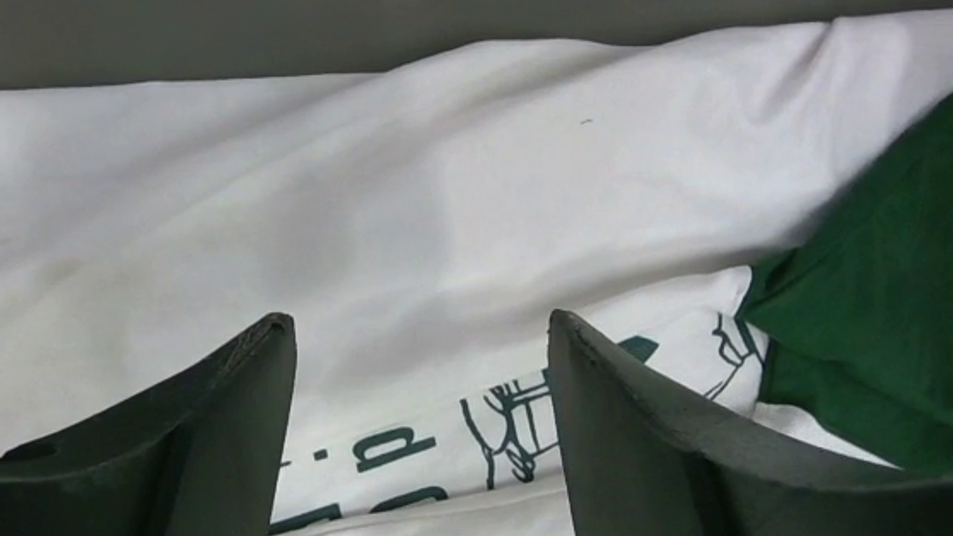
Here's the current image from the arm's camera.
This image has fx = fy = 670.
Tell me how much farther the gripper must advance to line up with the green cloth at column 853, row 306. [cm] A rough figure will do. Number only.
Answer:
8
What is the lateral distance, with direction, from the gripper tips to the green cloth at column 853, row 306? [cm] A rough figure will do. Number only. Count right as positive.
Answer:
+18
